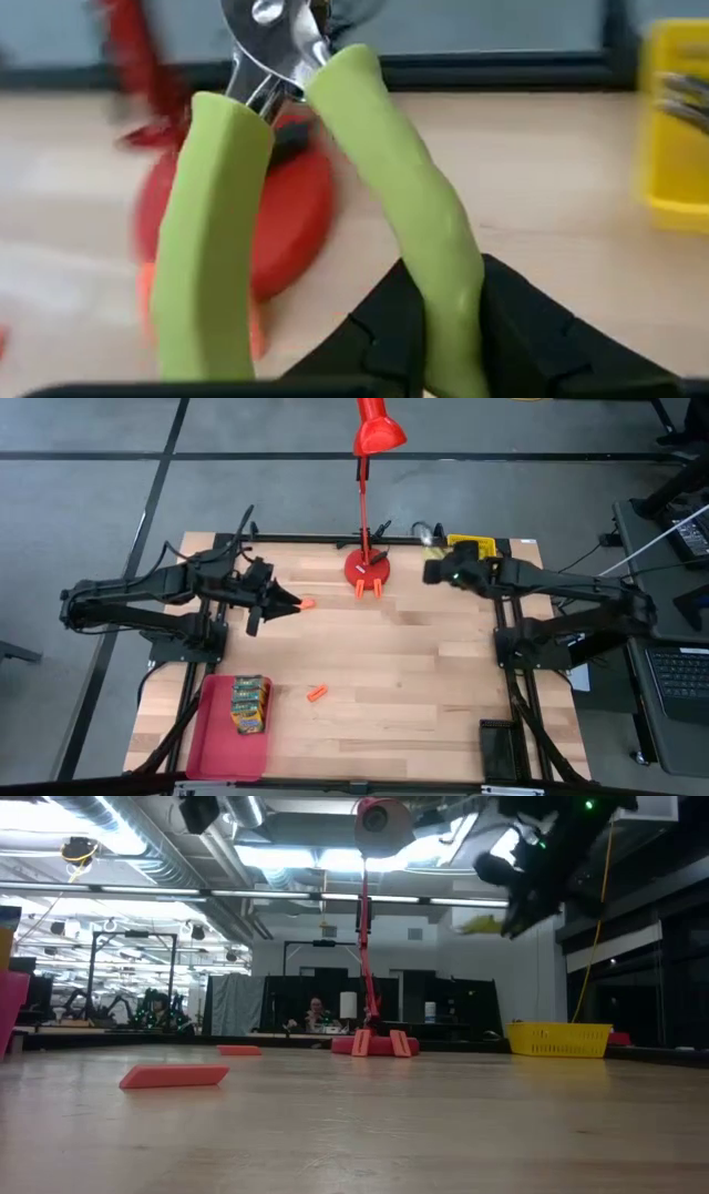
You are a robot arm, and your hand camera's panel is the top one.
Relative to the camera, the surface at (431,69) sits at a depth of 0.347 m.
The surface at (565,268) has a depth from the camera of 0.280 m.
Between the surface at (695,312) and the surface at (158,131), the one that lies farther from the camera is the surface at (158,131).
